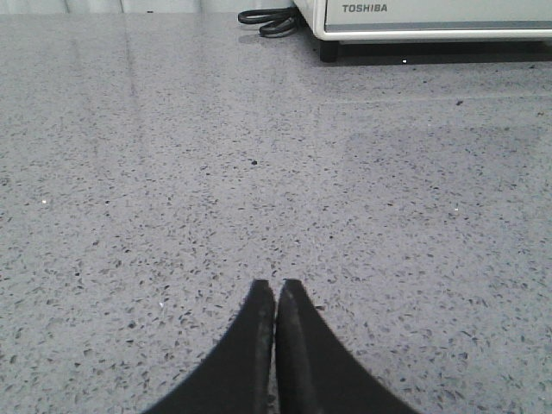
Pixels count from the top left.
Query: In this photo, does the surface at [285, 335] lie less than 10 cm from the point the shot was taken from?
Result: Yes
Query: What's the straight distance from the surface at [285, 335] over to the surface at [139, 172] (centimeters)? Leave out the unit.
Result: 18.9
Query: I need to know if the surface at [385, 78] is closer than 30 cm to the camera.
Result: No
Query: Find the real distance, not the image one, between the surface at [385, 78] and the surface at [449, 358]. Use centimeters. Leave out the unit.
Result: 28.7
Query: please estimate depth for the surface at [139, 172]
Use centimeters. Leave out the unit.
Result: 25.1
